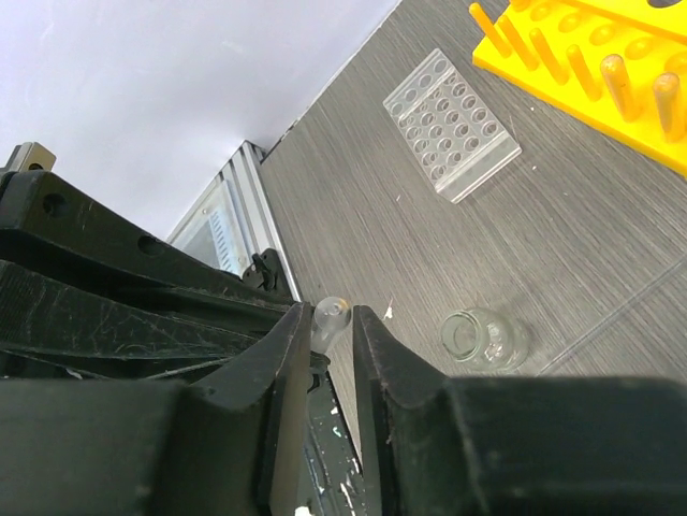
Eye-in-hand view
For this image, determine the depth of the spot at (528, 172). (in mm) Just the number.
360
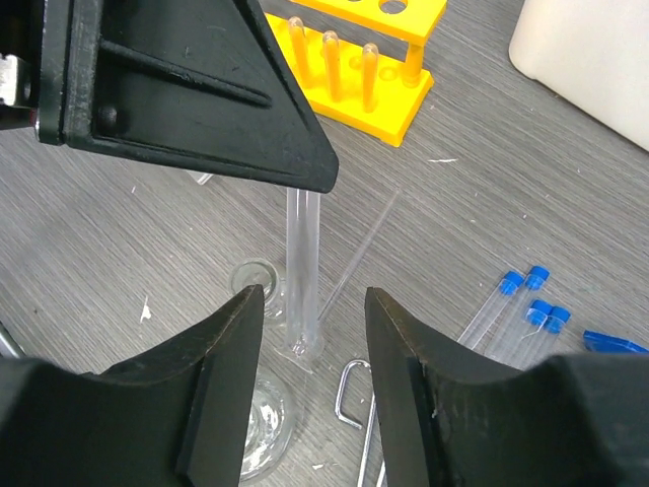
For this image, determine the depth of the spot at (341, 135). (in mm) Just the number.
372
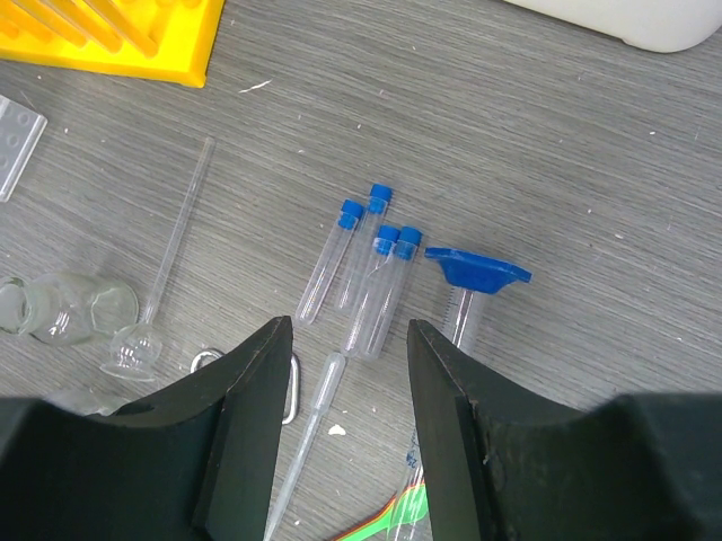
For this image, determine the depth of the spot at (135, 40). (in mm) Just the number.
300
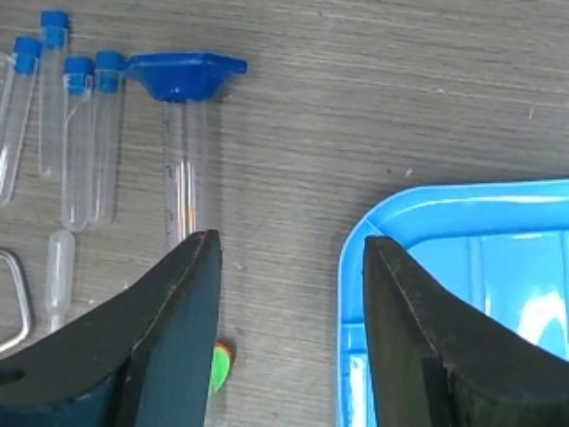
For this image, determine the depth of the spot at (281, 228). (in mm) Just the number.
334
